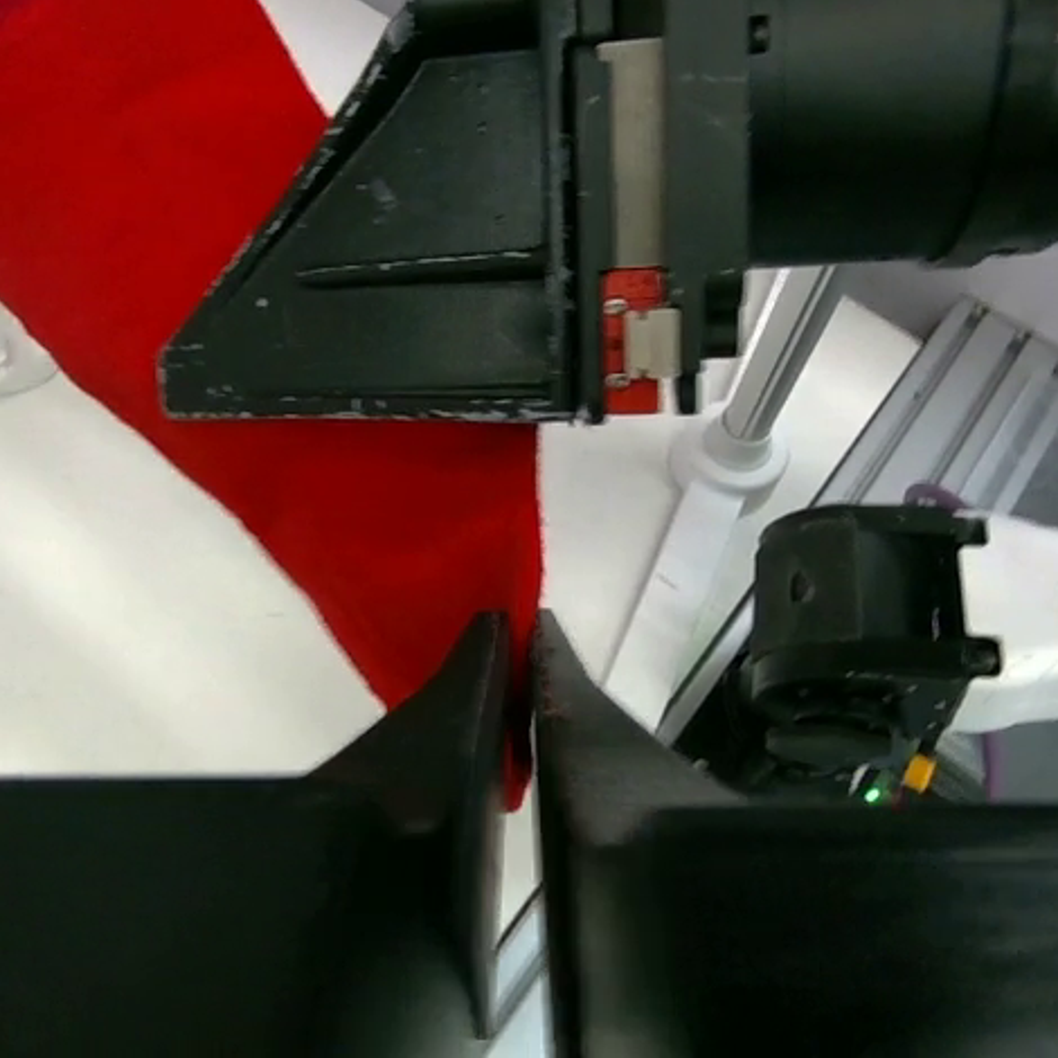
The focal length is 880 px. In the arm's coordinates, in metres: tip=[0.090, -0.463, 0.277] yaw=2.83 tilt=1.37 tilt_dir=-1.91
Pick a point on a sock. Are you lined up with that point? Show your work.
Sock: at (93, 133)
Going straight down, the gripper lands at: (512, 632)
Offset right in the image ≈ -0.084 m
Offset up in the image ≈ 0.093 m
Image right, in the arm's axes = (cos(yaw), sin(yaw)) = (cos(2.83), sin(2.83)) = (-0.952, 0.307)
Image up, in the arm's axes = (-sin(yaw), cos(yaw)) = (-0.307, -0.952)
Move = offset right * image right + offset up * image up = -0.084 * (-0.952, 0.307) + 0.093 * (-0.307, -0.952) = (0.051, -0.114) m
New position = tip + move = (0.090, -0.463) + (0.051, -0.114) = (0.141, -0.577) m
Length of the move = sqrt(0.051^2 + (-0.114)^2) = 0.125 m
Lined up (within 0.02 m)? 0.125 >= 0.02, so no
